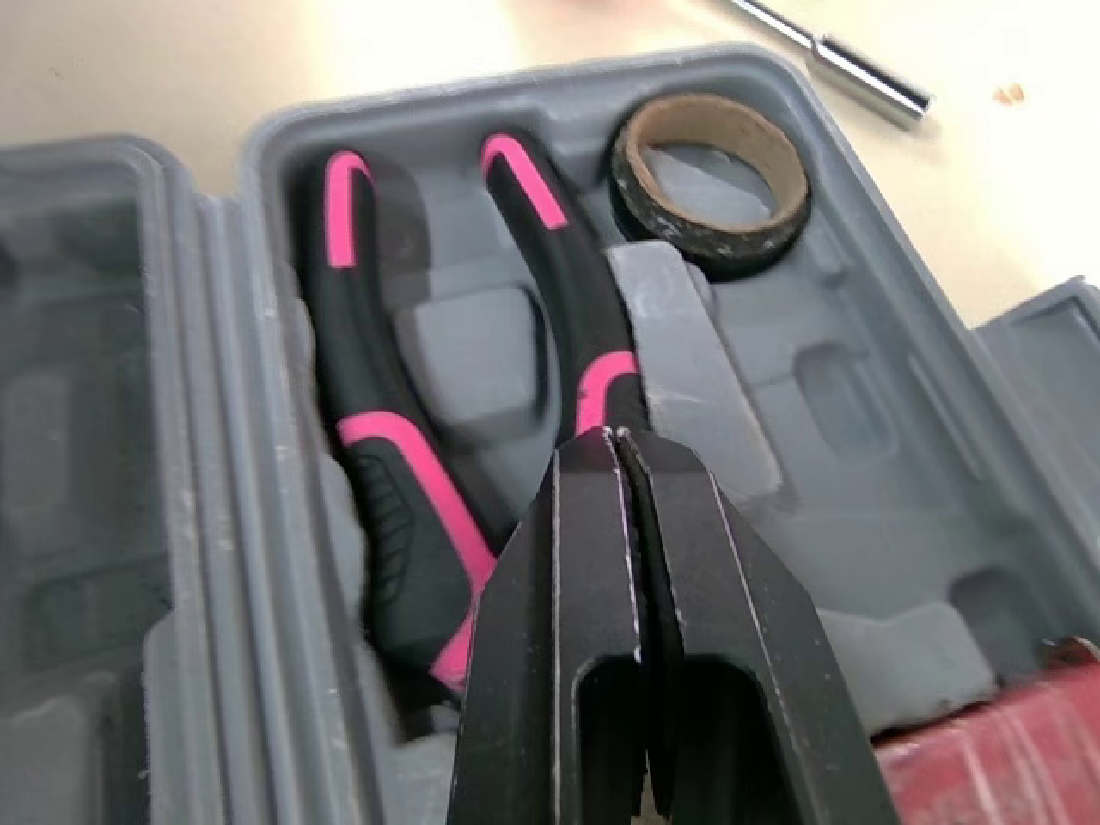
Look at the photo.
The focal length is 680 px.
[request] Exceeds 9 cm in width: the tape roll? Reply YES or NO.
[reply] NO.
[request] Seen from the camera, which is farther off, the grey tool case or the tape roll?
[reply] tape roll
